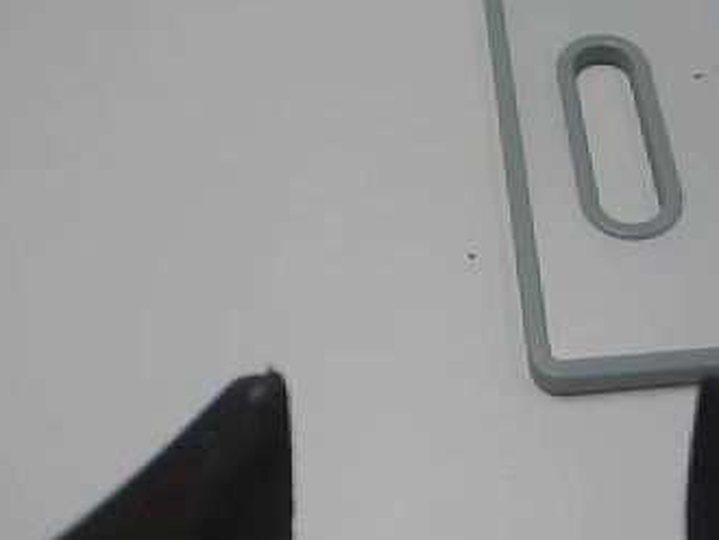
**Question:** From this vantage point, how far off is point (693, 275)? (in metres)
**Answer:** 0.386 metres.

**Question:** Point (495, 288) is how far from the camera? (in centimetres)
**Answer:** 40.3 centimetres.

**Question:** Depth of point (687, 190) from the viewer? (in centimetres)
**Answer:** 40.9 centimetres.

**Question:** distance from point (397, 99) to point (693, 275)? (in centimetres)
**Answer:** 15.3 centimetres.

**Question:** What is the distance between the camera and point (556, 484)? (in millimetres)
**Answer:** 357 millimetres.

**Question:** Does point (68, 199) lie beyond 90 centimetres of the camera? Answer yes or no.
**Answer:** No.

